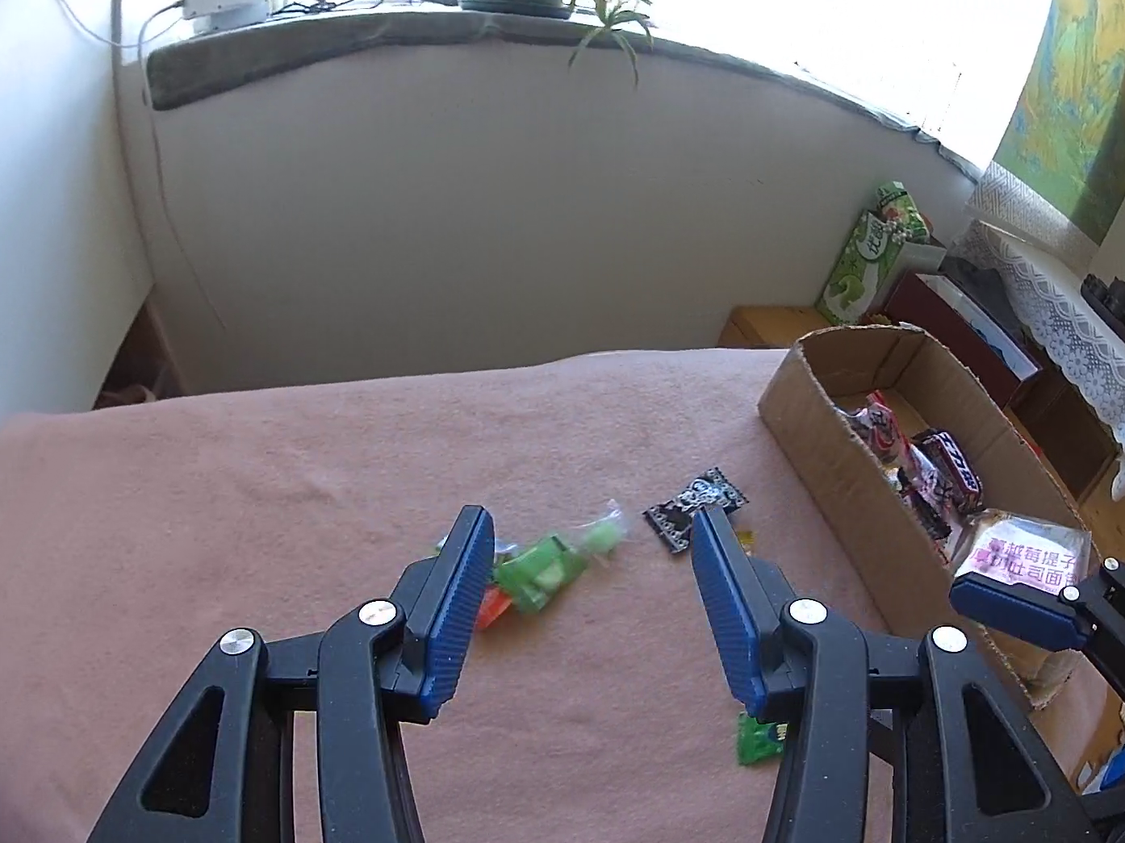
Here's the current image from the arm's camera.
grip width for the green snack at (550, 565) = 0.023 m
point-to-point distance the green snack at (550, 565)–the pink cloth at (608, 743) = 0.084 m
